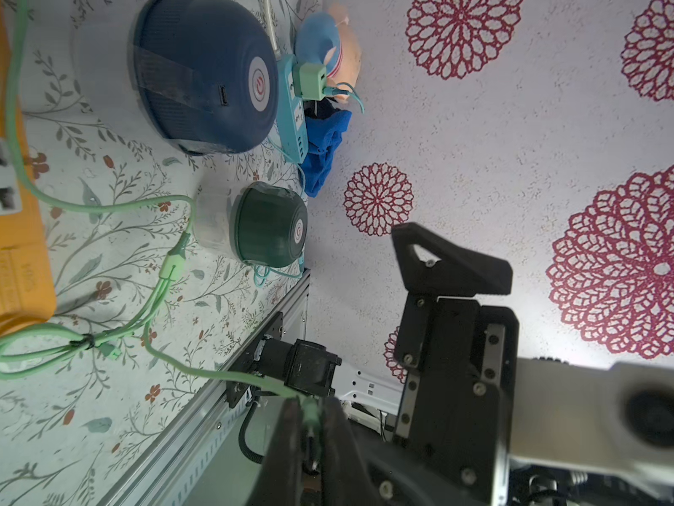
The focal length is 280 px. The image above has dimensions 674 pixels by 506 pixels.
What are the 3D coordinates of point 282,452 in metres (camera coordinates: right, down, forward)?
(-0.013, 0.045, 0.067)

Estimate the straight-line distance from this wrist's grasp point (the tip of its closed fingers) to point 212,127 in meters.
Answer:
0.15

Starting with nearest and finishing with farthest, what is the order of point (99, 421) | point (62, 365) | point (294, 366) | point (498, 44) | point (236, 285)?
point (62, 365) < point (99, 421) < point (236, 285) < point (294, 366) < point (498, 44)

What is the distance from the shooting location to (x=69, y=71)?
163 millimetres

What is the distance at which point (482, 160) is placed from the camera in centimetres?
64.4

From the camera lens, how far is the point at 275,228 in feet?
0.91

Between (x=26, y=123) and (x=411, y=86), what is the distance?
2.138 feet

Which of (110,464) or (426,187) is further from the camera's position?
(426,187)

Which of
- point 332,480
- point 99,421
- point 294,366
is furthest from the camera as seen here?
point 294,366

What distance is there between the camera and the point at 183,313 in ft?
0.98

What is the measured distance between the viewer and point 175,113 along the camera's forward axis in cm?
15.8

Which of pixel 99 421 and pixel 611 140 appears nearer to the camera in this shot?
pixel 99 421

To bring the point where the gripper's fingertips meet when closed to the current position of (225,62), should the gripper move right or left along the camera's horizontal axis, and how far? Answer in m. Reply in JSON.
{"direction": "left", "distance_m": 0.055}

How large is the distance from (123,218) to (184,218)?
0.06 m

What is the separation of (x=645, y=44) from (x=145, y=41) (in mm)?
798

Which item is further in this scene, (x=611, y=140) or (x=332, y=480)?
(x=611, y=140)

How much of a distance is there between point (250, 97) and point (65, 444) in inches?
10.67

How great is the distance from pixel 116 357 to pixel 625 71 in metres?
0.88

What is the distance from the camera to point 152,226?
242 mm

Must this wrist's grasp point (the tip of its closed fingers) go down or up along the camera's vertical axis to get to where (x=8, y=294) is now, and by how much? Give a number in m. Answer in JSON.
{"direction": "up", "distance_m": 0.030}

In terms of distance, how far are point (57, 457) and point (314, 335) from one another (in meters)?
0.69

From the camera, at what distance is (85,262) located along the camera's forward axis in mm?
191

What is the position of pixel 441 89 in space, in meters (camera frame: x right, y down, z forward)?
(0.222, -0.329, 0.623)

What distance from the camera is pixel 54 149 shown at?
16.2cm

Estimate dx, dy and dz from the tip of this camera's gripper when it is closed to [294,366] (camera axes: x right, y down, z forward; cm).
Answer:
(-6.7, 12.8, 37.6)

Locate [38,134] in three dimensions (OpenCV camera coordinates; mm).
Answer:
(-176, -66, 153)

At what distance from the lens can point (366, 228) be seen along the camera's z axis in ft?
2.43
